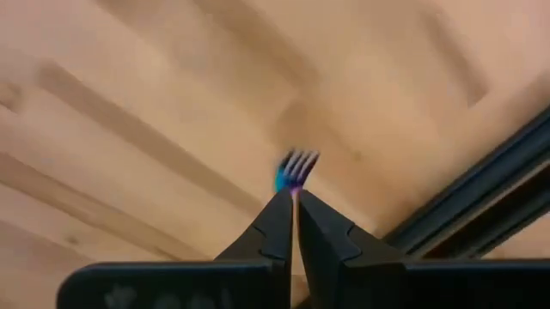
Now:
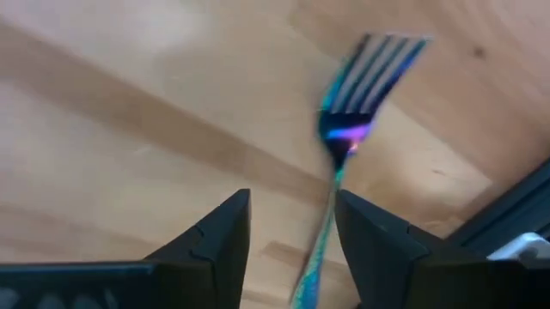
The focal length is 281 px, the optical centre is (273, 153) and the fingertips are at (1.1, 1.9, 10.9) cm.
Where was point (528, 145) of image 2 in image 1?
[393, 203]
